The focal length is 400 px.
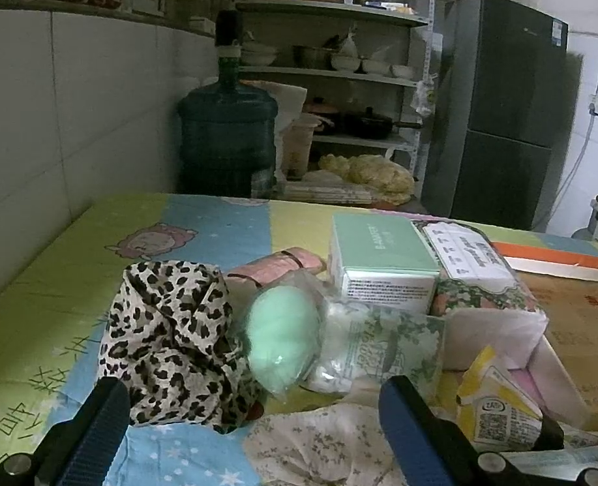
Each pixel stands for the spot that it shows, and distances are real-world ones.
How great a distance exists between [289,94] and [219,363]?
1.256 m

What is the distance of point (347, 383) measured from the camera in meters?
0.213

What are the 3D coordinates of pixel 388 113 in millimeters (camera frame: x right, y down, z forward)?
(527, -749, 2189)

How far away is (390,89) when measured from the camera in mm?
2123

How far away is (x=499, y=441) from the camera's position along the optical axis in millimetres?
160

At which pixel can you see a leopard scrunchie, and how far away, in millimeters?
(173,341), 184 millimeters

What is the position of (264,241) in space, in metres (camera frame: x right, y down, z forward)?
(-0.036, -0.002, 0.412)

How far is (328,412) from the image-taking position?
0.516 feet

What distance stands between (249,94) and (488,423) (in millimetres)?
961

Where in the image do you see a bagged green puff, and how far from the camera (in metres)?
(284,338), 0.200 metres

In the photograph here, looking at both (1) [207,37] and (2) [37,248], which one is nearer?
(2) [37,248]

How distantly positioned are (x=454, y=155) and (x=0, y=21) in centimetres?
204.3

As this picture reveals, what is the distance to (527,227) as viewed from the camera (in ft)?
6.968

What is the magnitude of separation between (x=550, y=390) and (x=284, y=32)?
2141 millimetres

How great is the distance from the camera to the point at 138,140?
69.8 centimetres

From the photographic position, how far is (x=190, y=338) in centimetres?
17.8

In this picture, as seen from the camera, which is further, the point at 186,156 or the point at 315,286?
the point at 186,156

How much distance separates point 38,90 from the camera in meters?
0.341

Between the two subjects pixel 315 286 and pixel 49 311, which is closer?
pixel 315 286
